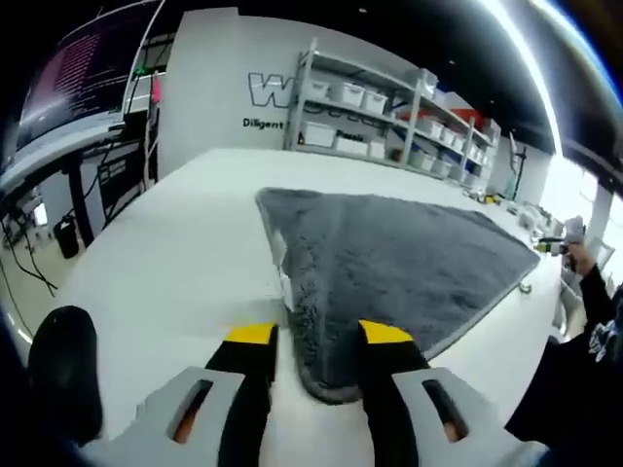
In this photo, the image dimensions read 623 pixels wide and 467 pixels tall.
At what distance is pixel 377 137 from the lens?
8.876 feet

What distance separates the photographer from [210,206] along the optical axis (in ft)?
0.874

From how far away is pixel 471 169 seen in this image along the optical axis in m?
3.859

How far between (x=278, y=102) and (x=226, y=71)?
84.3cm

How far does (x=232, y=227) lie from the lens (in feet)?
0.738

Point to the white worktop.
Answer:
[165, 253]

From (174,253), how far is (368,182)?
547mm

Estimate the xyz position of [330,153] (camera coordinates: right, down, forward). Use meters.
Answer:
(0.176, -0.943, 2.310)

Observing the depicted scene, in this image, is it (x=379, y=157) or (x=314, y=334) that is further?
(x=379, y=157)

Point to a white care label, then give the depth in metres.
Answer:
[287, 292], 0.145 metres

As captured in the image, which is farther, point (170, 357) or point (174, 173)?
point (174, 173)

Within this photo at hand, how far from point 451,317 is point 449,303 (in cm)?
2.0

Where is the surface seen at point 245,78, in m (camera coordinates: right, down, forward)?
(-0.870, -1.934, 1.938)

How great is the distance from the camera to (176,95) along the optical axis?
167.4 cm

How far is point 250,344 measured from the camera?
8.2 centimetres

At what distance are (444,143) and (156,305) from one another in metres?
3.599

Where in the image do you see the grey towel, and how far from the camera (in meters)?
[389,258], 0.212 meters

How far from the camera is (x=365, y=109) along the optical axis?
2013 millimetres

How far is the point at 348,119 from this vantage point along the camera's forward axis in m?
2.618

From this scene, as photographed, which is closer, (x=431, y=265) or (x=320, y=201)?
(x=431, y=265)
